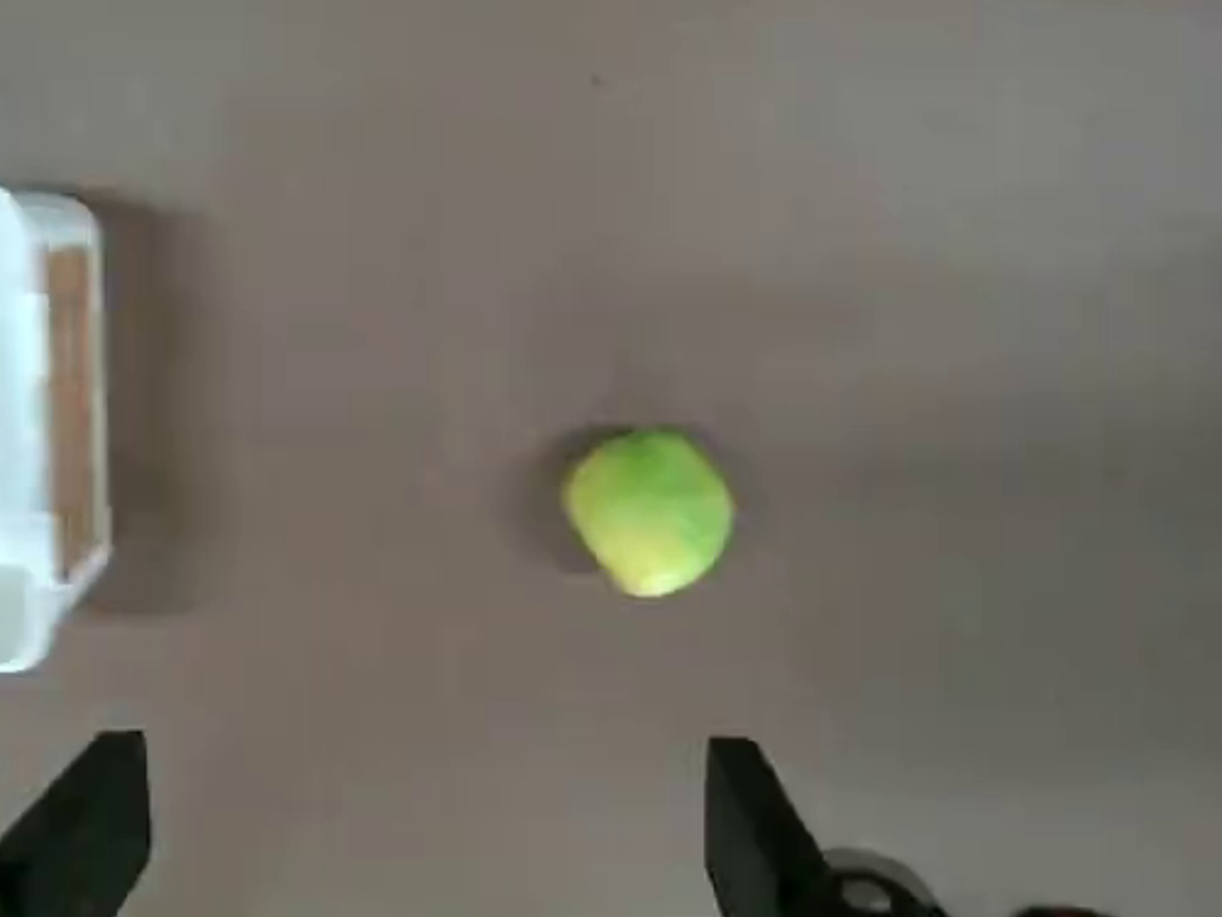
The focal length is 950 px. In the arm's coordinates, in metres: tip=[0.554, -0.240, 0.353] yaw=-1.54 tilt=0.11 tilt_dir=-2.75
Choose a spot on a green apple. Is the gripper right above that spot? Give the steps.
Green apple: pixel (651, 502)
Where the gripper would land: (453, 386)
Gap right in the image ≈ 0.095 m
Gap up in the image ≈ -0.047 m
Image right, in the arm's axes = (cos(yaw), sin(yaw)) = (cos(-1.54), sin(-1.54)) = (0.031, -1.000)
Image up, in the arm's axes = (-sin(yaw), cos(yaw)) = (1.000, 0.031)
Move = gap right × image right + gap up × image up = 0.095 × (0.031, -1.000) + (-0.047) × (1.000, 0.031) = (-0.044, -0.096) m
New position = tip + move = (0.554, -0.240) + (-0.044, -0.096) = (0.510, -0.336) m
Length of the move = √((-0.044)² + (-0.096)²) = 0.106 m
Lined up (within 0.02 m)? 0.106 ≥ 0.02, so no
